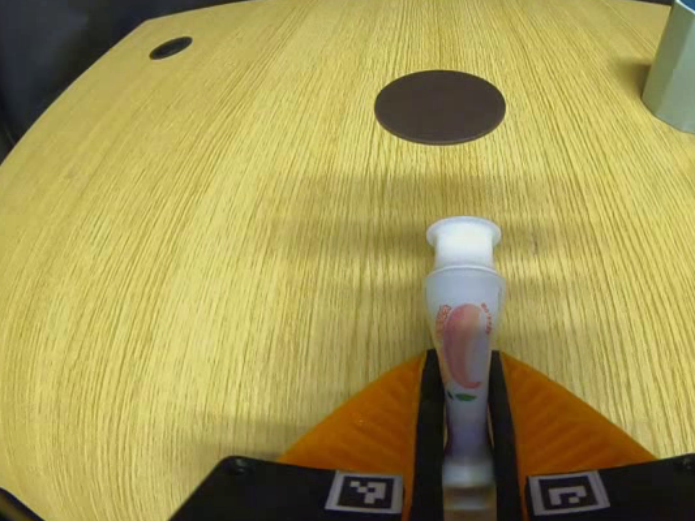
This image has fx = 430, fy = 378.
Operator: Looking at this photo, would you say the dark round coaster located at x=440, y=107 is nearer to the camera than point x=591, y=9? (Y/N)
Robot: Y.
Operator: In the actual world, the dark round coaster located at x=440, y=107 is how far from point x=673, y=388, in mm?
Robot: 248 millimeters.
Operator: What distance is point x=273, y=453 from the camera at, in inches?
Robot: 6.8 inches.
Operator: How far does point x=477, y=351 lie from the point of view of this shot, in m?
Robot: 0.124 meters.
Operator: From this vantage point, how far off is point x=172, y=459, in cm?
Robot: 17.6 centimeters.
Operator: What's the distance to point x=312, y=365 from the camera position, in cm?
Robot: 18.9 centimeters.
